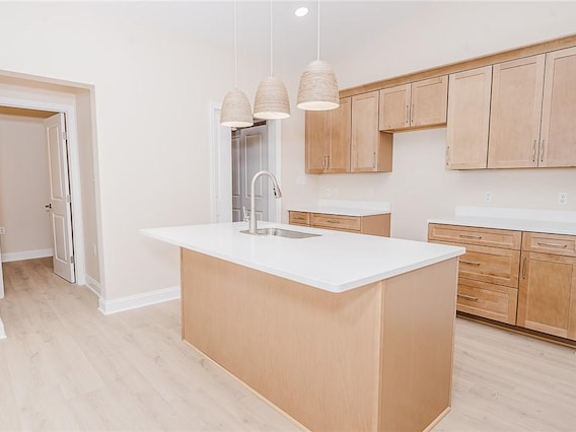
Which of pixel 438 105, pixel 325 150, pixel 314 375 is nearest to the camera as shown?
pixel 314 375

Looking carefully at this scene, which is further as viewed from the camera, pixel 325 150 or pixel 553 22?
pixel 325 150

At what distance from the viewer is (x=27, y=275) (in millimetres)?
4642

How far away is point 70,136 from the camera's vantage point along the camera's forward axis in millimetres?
4066

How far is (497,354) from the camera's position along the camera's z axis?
8.59ft

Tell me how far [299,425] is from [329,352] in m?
0.49

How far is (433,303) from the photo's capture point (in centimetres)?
177

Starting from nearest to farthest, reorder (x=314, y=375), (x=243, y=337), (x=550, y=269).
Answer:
(x=314, y=375) < (x=243, y=337) < (x=550, y=269)

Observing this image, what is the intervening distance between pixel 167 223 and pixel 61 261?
6.28 ft

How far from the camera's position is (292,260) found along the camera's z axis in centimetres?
162

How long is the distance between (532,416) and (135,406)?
2.16 m

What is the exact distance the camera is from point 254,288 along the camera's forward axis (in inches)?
80.9

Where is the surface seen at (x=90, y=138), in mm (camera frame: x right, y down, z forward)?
(-2025, -796, 3653)

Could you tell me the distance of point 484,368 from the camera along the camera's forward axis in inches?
95.0

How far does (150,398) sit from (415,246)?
1.74 m

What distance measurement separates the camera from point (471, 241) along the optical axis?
3170mm

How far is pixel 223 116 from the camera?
7.89 ft

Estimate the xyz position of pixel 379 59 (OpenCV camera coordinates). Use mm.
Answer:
(1091, -1865, 4290)

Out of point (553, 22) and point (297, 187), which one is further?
point (297, 187)

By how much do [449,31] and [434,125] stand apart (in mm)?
970

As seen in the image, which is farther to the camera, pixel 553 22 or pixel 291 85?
pixel 291 85

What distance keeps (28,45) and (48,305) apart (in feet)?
7.86

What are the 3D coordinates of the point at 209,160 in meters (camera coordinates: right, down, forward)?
(-0.87, -0.61, 3.97)
